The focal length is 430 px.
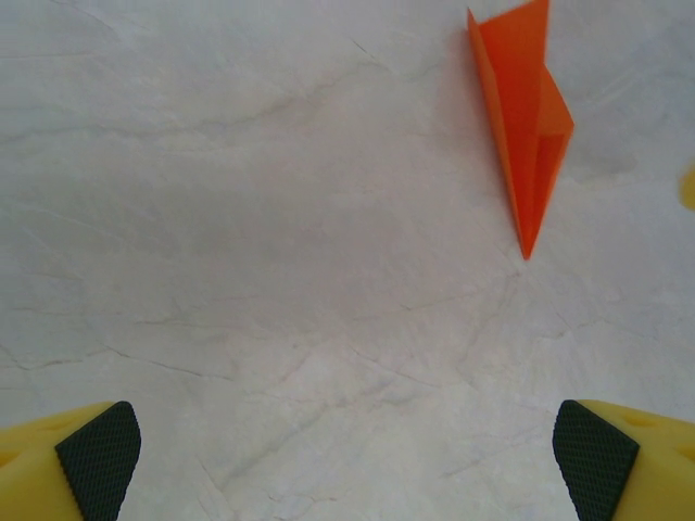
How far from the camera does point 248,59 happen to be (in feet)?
0.898

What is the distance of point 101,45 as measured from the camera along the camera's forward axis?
0.241m

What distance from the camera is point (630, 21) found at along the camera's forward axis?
0.461 meters

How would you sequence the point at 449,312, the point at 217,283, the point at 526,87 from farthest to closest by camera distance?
the point at 526,87 > the point at 449,312 > the point at 217,283

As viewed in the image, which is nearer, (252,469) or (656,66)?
(252,469)

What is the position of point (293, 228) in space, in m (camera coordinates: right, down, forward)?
(-0.028, -0.020, 0.254)

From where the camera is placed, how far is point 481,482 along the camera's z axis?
0.254 meters

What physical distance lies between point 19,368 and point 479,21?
0.410 metres

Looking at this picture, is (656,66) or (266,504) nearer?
(266,504)

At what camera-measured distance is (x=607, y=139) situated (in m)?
0.390

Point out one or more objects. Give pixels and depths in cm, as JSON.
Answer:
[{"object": "plane", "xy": [527, 119], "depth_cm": 30.5}]

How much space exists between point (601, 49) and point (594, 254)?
0.233 m

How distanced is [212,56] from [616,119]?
0.370 metres

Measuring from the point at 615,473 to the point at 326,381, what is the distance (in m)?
0.175

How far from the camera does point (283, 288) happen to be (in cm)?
24.2

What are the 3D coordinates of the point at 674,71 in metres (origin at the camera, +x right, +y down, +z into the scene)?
(0.370, -0.212, 0.468)

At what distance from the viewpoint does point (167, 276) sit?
221 mm

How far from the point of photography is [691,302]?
0.370 metres
